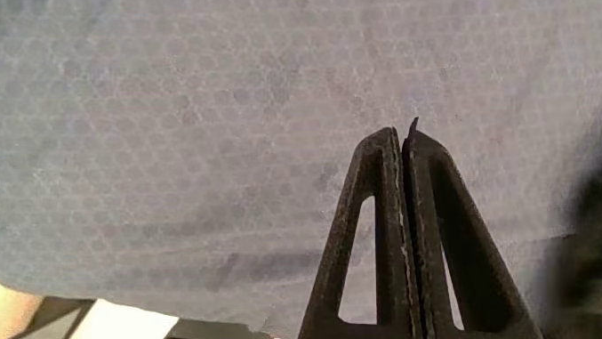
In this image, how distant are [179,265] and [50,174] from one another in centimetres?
7.1

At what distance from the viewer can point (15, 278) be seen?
0.28 metres

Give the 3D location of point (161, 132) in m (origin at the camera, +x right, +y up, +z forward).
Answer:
(-0.057, 0.015, 0.241)

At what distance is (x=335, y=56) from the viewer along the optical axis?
0.24m

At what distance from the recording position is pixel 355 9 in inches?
9.34

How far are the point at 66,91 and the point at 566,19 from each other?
21.3 centimetres

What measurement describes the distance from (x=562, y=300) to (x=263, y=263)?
186mm

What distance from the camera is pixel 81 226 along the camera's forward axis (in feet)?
0.85

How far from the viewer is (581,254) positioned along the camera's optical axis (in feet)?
1.04

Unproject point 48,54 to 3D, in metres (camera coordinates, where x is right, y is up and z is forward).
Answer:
(-0.095, 0.043, 0.223)

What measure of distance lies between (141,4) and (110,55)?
2.3cm

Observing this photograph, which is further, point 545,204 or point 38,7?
point 545,204

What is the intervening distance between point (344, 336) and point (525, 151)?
0.738ft

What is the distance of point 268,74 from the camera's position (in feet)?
0.79

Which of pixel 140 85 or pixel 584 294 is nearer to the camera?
pixel 140 85

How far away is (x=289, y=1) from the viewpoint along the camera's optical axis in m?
0.23

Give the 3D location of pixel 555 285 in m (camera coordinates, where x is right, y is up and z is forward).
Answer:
(0.150, -0.069, 0.328)

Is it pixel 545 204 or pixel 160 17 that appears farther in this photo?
pixel 545 204

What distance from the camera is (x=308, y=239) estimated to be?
0.28m

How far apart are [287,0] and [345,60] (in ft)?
0.12

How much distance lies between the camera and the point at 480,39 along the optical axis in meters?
0.25
